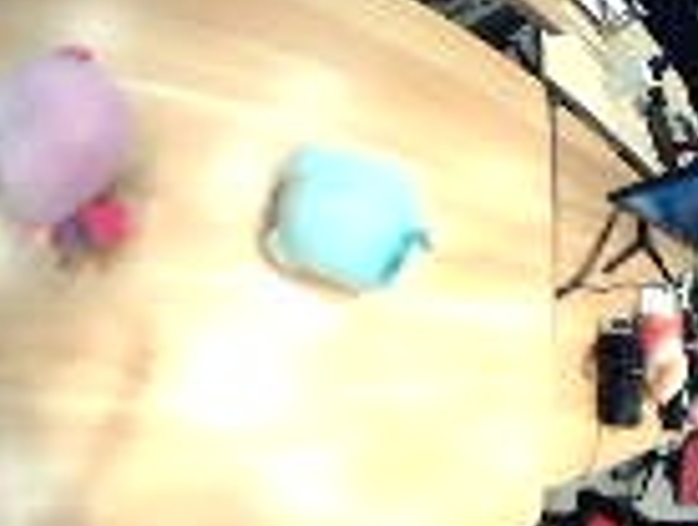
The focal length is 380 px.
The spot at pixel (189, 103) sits 339 millimeters from the camera.
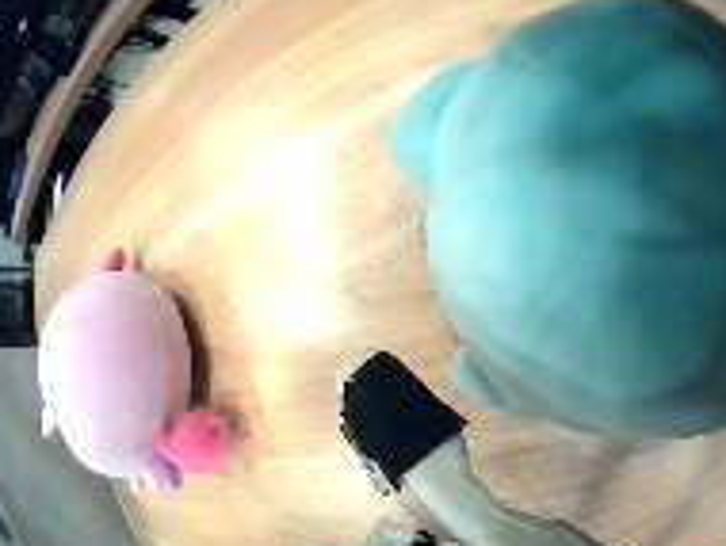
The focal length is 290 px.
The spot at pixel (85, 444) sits 88 millimeters from the camera.
